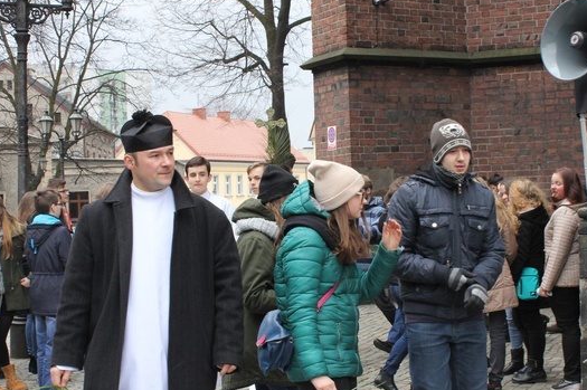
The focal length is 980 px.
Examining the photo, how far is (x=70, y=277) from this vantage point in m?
4.16

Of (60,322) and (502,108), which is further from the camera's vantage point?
(502,108)

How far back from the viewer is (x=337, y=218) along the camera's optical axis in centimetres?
468

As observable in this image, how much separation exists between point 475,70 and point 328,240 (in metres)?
9.53

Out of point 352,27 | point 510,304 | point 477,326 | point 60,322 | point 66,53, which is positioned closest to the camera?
point 60,322

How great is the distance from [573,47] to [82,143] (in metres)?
60.4

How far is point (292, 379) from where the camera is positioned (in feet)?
15.1

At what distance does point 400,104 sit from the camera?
13192 millimetres

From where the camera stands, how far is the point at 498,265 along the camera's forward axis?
5.23 m

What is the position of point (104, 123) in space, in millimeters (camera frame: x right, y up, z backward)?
(-9350, 3536, -48994)

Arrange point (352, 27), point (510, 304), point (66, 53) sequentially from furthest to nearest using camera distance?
point (66, 53) > point (352, 27) > point (510, 304)

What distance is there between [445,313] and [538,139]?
28.2 feet

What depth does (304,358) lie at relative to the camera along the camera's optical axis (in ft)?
14.5

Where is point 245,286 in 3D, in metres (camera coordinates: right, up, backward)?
(-0.27, -0.51, -5.41)

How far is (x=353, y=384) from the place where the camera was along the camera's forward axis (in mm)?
4619

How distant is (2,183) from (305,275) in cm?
6196

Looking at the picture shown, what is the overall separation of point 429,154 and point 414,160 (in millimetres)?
224

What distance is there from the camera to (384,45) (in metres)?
13.0

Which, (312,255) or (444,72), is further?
(444,72)

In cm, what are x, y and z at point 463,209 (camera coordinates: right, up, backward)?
(91, -8, -521)

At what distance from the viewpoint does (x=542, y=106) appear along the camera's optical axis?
1321 centimetres

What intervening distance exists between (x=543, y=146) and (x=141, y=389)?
1009 centimetres
